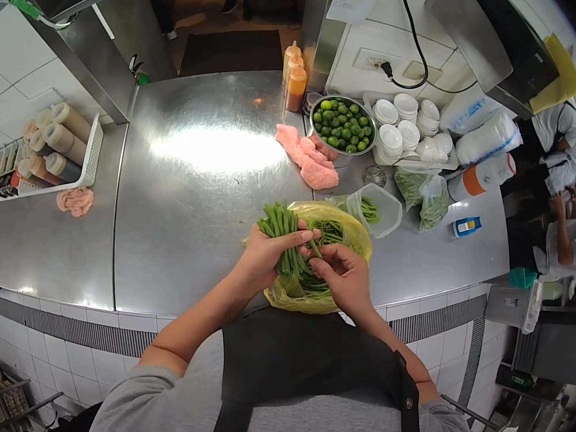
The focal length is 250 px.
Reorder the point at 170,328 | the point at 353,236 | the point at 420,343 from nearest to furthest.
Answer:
the point at 170,328, the point at 353,236, the point at 420,343

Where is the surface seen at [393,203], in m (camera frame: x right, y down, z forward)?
(0.220, -0.026, 0.476)

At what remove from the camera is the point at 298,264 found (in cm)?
37.9

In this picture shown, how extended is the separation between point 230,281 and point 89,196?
21.90 inches

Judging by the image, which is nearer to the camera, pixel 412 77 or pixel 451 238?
pixel 412 77

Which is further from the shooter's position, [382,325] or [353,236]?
[353,236]

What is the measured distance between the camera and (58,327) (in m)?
1.169

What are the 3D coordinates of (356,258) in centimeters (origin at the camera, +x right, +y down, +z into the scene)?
(10.5, 6.3, 36.2)

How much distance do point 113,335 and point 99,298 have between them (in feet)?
4.016

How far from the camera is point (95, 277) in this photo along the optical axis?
20.27 inches

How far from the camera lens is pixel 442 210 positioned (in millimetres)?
615

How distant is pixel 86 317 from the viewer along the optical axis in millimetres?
1214

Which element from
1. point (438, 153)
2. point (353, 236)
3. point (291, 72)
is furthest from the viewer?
point (438, 153)

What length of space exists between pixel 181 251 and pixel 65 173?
16.32 inches

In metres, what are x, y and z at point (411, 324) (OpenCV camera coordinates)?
(1.017, 0.844, 1.645)

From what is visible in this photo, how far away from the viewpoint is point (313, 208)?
1.470 ft

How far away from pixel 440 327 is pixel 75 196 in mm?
2510

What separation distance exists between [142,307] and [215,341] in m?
0.402

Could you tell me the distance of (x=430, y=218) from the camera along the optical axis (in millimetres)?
614

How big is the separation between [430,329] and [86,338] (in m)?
2.820

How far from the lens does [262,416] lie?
167 mm

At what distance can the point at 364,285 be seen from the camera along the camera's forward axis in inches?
13.98
